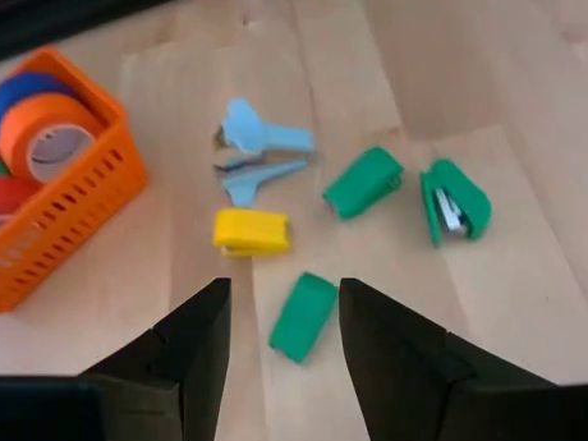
### I'm curious how wide the small green stapler is. Use inches. Tell me briefly.
Somewhere near 0.8 inches.

### For my depth test, please say which of the small green stapler and the orange basket is the farther object. Answer in a sentence.
The orange basket is farther.

### how far away is the small green stapler at column 303, row 316 from the orange basket at column 76, row 214
Use inches. Tell me briefly.
approx 5.6 inches

